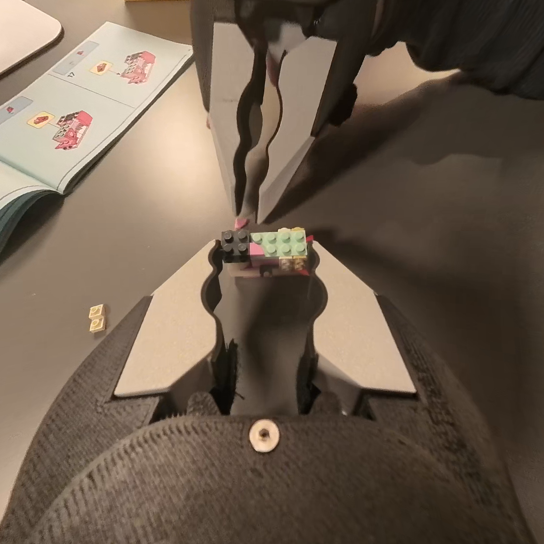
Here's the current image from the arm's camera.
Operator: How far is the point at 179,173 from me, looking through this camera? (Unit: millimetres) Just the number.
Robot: 198
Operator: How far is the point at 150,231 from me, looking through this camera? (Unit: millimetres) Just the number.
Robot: 181
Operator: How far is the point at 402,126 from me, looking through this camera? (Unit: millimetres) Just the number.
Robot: 209
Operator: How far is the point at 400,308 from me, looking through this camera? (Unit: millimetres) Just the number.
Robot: 159
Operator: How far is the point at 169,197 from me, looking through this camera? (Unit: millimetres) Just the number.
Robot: 190
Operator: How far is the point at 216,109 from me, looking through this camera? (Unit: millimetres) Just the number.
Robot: 141
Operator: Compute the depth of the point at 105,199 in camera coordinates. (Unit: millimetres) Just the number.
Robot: 191
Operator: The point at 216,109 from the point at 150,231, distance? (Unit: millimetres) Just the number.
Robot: 96
